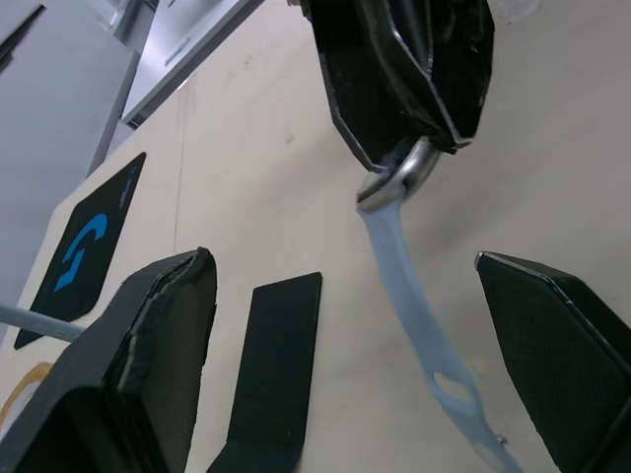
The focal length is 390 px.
Q: Looking at this photo, what's the depth of the spot at <131, 184>? Give it in inches. Reply in plain English.
A: 22.4 in.
Q: Looking at this photo, what's the depth of the spot at <343, 83>? Give it in inches. Reply in plain English.
A: 4.0 in.
Q: Looking at this photo, what's the depth of the spot at <196, 24>? Give it in inches. Reply in plain English.
A: 34.2 in.
Q: Looking at this photo, what's the depth of the spot at <533, 349>? Give it in inches. Reply in plain English.
A: 3.1 in.
Q: Looking at this photo, what's the depth of the spot at <274, 317>? Give it in inches. Reply in plain English.
A: 10.0 in.
Q: Looking at this photo, what's the depth of the spot at <131, 316>? Give it in inches. Reply in plain English.
A: 2.5 in.
Q: What's the depth to the spot at <427, 122>? Give it in inches. Reply in plain English.
A: About 3.4 in from the camera.
Q: How far from the spot at <196, 24> is the spot at <274, 317>? Give it in inches. Reply in plain English.
A: roughly 33.3 in
